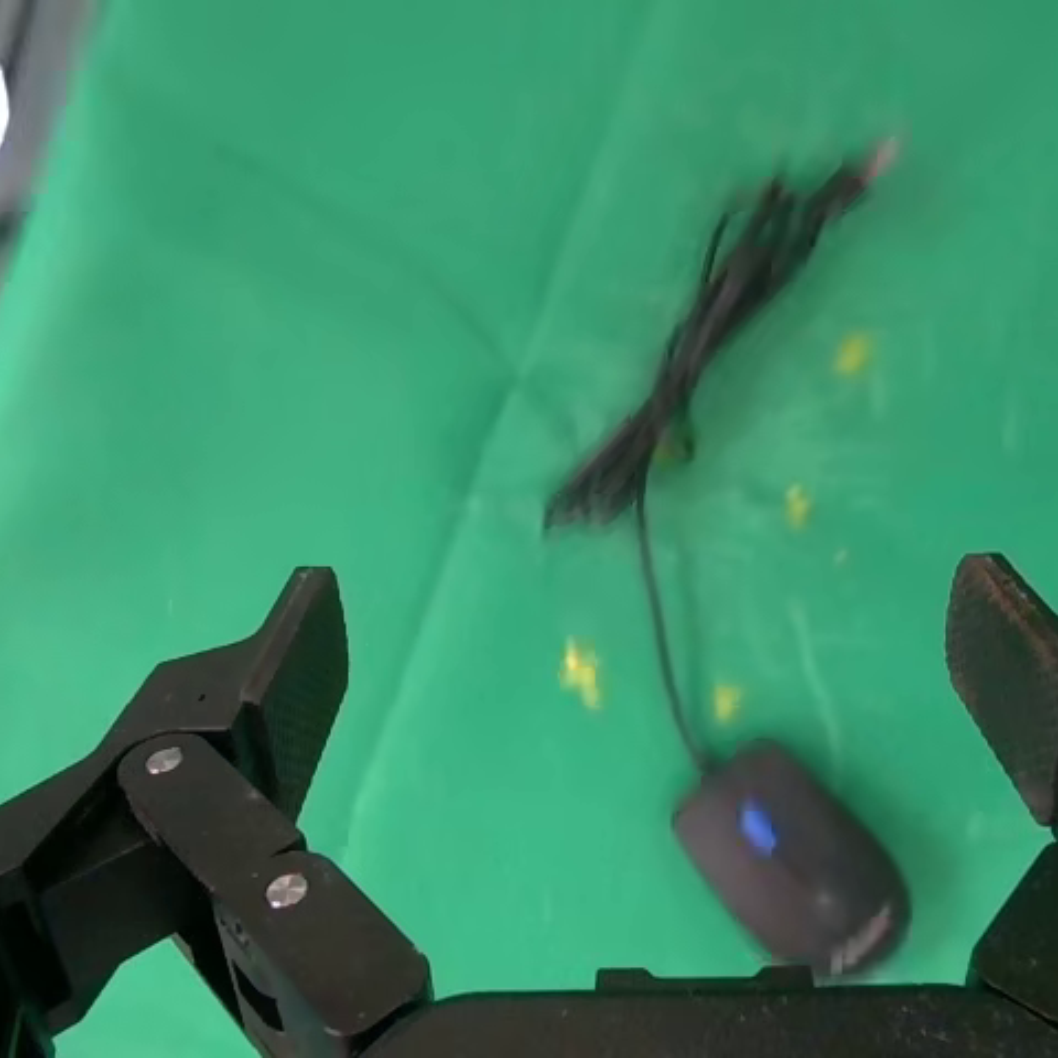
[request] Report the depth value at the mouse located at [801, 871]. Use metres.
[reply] 0.324 metres.
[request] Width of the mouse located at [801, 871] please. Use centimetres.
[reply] 5.4 centimetres.
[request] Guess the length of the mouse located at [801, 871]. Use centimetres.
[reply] 8.5 centimetres.
